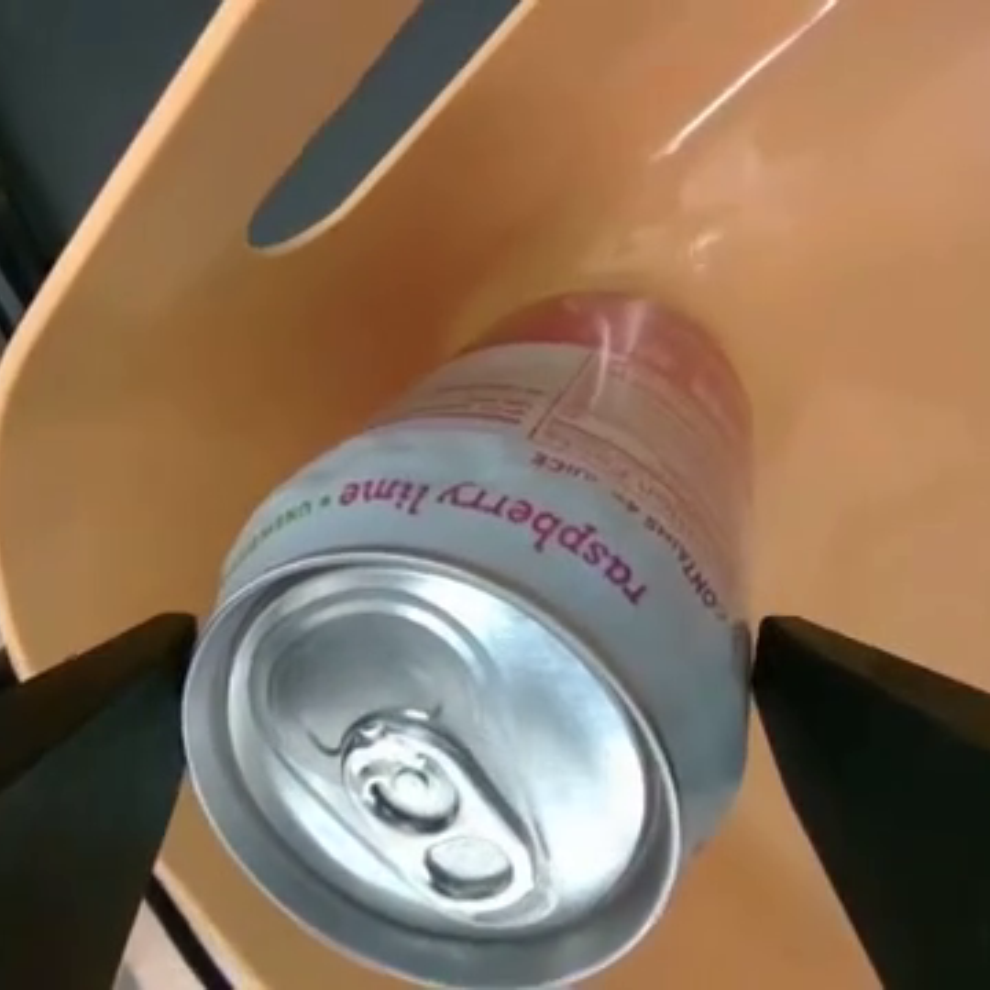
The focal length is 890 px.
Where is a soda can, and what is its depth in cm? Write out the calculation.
Location: (468, 702)
Opposite edges: (205, 635), (747, 641)
Span in the image = sqrt((747 - 205)**2 + (641 - 635)**2) = 542 px
Actual span ~ 6.0 cm
Distance from the camera = focal length * actual span / span in the image = 890 * 6.0 / 542 = 9.9 cm
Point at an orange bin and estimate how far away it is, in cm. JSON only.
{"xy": [930, 188], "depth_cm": 16.4}
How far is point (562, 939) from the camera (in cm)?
9.8
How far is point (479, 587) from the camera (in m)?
0.083
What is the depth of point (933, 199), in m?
0.164
